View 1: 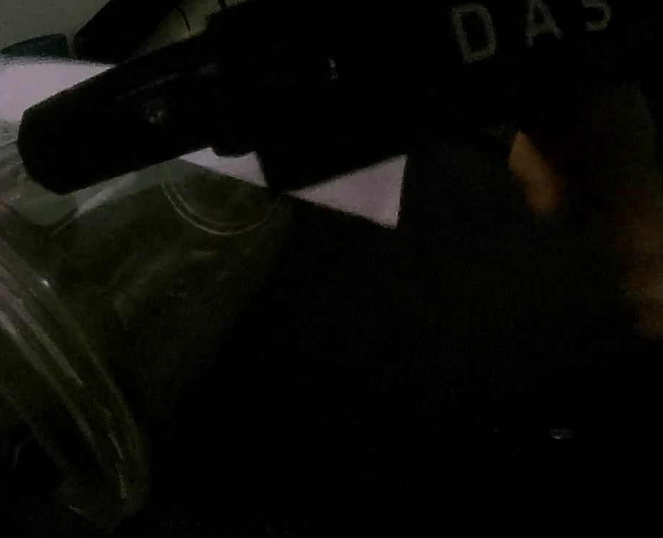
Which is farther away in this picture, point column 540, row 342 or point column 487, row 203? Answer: Point column 487, row 203.
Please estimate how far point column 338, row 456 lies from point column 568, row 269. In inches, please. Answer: Around 5.6 in.
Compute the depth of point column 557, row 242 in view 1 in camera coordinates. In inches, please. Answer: Around 9.7 in.
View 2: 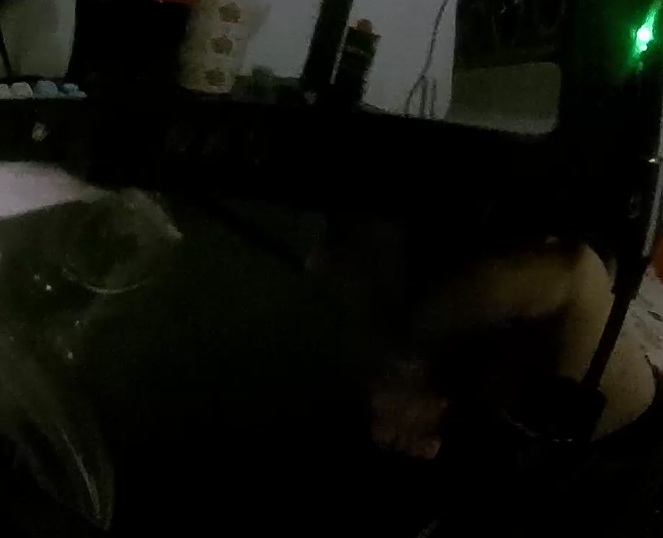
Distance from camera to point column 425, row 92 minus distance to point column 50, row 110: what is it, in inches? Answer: Around 42.2 in.
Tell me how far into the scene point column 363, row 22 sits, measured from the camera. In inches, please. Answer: Around 29.7 in.
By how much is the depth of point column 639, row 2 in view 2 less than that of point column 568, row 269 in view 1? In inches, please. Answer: 4.7 in.
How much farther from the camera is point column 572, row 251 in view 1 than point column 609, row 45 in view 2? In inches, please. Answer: 5.0 in.
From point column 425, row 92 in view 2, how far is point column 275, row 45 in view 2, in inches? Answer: Around 18.8 in.
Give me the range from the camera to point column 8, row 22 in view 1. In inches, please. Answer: Around 15.2 in.
